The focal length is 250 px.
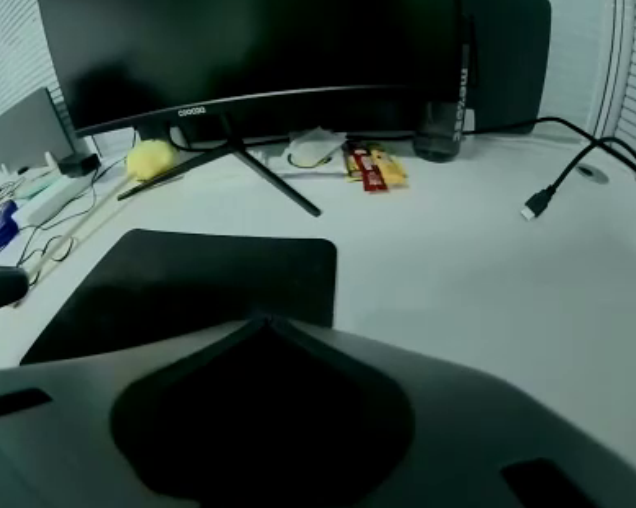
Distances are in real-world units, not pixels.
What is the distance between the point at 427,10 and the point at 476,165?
0.750 ft

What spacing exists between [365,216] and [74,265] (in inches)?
13.71

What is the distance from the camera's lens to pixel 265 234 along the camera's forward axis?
0.245 metres

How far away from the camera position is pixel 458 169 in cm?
31.7

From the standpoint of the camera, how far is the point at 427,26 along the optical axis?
0.529ft

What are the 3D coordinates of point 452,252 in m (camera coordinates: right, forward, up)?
(0.122, 0.219, -0.001)

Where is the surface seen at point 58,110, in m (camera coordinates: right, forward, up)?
(-0.706, 0.369, 0.368)

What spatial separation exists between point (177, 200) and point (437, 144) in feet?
1.227

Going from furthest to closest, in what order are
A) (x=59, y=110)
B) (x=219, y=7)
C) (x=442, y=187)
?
(x=59, y=110)
(x=442, y=187)
(x=219, y=7)

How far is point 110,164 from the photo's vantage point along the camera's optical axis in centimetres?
43.2

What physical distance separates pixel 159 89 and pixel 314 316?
1.069 ft

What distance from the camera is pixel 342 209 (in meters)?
0.268

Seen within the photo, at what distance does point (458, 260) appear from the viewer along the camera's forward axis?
214 mm

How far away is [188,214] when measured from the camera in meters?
0.274

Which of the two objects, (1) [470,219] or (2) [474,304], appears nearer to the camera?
(2) [474,304]

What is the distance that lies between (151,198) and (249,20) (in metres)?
0.277

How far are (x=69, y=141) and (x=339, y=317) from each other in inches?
32.86

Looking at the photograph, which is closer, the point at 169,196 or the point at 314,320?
the point at 314,320

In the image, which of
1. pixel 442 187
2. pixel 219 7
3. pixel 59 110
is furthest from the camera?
pixel 59 110

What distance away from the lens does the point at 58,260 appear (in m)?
0.215

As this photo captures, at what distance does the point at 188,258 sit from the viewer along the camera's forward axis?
0.729 feet

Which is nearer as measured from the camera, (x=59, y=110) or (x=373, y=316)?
(x=373, y=316)

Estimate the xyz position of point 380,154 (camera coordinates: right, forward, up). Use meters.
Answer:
(0.089, 0.323, 0.135)
